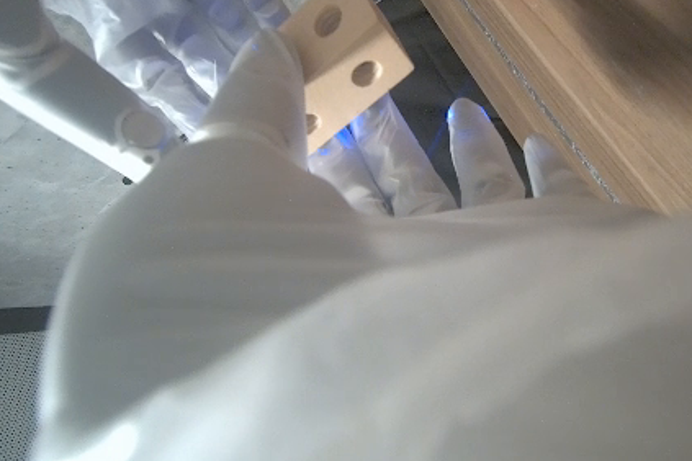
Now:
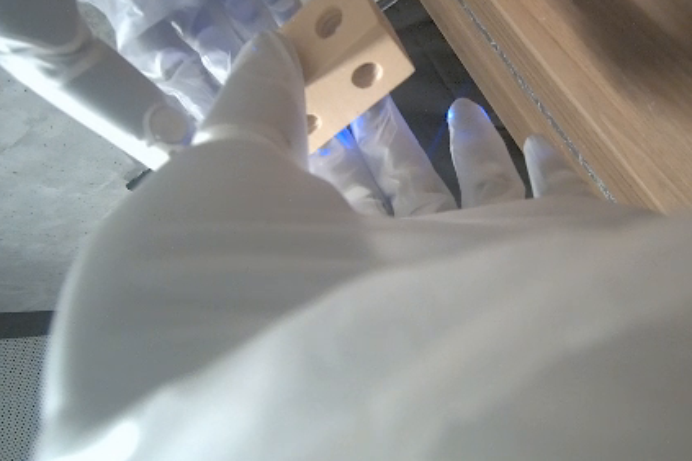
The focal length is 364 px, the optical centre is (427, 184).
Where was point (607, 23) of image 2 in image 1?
[596, 8]
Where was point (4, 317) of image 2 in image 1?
[1, 313]
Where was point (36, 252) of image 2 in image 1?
[33, 247]
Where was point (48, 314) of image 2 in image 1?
[46, 309]
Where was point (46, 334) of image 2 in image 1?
[45, 329]
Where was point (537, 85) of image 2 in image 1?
[530, 74]
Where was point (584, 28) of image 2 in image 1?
[575, 14]
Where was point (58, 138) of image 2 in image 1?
[52, 132]
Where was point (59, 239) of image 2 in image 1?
[56, 234]
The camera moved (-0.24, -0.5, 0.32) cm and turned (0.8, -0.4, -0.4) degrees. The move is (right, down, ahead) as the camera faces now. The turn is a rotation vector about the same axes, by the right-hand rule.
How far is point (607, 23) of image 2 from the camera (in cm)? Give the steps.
Match in image 1: (596, 8)
Lens distortion: small, but non-square pixels can throw off triangulation
Depth by eye ≈ 17.8 cm
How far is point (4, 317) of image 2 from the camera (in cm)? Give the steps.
Match in image 1: (1, 313)
Lens distortion: small, but non-square pixels can throw off triangulation
Depth by eye ≈ 115.0 cm
